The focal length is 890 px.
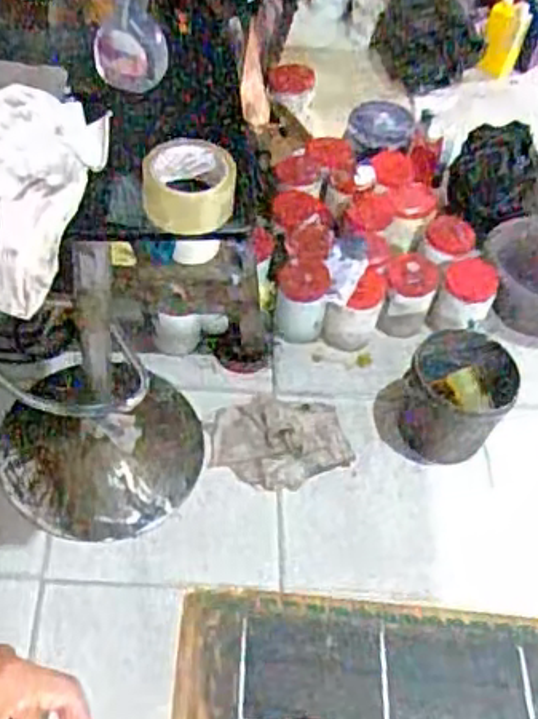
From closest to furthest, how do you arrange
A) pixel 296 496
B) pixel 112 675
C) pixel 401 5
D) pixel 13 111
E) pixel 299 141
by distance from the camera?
pixel 13 111, pixel 112 675, pixel 296 496, pixel 299 141, pixel 401 5

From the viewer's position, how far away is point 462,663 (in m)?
0.664

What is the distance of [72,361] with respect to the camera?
1671mm

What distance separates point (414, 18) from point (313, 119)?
27.08 inches

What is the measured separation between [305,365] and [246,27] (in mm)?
692

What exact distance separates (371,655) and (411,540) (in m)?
1.114

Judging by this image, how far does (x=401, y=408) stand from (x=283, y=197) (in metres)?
0.515

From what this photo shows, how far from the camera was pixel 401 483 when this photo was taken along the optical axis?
1.731m

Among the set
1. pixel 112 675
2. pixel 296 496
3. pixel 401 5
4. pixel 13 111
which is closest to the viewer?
pixel 13 111

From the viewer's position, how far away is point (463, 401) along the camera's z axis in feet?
5.513

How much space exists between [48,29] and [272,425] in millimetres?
790

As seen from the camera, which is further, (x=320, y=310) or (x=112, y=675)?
(x=320, y=310)

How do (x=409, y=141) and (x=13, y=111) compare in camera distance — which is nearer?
(x=13, y=111)

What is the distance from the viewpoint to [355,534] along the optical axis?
69.16 inches

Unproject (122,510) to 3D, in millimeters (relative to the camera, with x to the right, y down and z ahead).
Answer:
(-250, 255, 1521)

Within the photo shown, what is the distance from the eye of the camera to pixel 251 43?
58.59 inches

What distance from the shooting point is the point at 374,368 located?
1.859 meters

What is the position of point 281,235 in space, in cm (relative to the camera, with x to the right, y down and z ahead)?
(2.6, -25.8, 185.2)

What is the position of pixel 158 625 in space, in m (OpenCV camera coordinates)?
(-0.184, 0.439, 1.507)

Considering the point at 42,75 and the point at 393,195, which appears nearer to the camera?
the point at 42,75

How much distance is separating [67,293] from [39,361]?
1.421 ft

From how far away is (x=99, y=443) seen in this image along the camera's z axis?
5.085ft

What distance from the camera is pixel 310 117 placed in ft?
6.505
